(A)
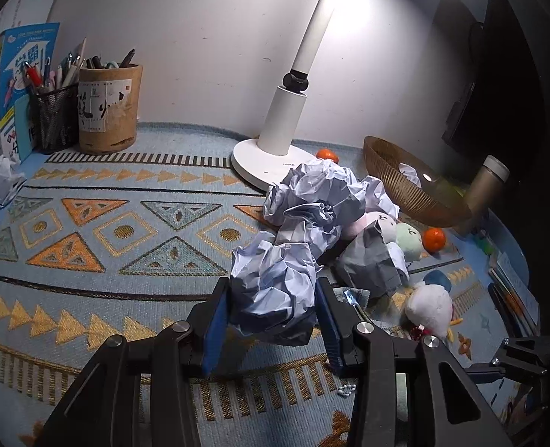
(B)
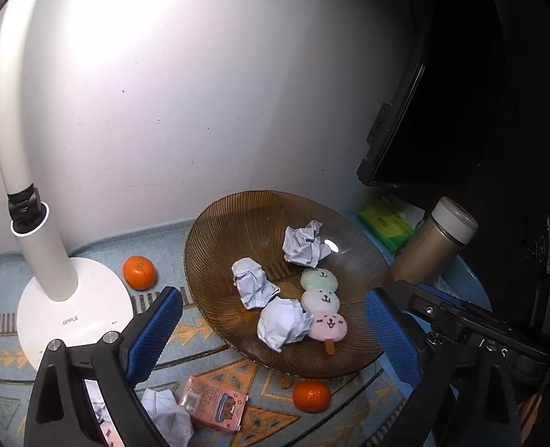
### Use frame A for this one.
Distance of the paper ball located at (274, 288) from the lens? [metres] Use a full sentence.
The distance between the lens and the paper ball located at (274, 288) is 0.106 m.

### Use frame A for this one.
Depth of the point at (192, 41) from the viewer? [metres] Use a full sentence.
The point at (192, 41) is at a depth of 0.254 m.

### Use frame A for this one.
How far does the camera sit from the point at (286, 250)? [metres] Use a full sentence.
Looking through the camera, the point at (286, 250) is about 0.122 m away.

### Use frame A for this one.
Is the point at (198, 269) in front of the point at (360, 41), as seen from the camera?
yes

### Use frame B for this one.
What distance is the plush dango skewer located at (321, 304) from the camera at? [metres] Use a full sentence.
The camera depth at the plush dango skewer located at (321, 304) is 0.269 m.

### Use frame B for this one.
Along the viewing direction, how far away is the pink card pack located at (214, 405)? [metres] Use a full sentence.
The z-distance from the camera to the pink card pack located at (214, 405) is 0.153 m.

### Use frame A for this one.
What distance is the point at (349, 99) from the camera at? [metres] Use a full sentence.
The camera sees the point at (349, 99) at a depth of 0.389 m.

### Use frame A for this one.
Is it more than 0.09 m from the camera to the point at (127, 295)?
yes

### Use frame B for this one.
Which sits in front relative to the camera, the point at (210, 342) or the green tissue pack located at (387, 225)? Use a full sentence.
Of the point at (210, 342) and the green tissue pack located at (387, 225), the shallower in depth is the point at (210, 342).

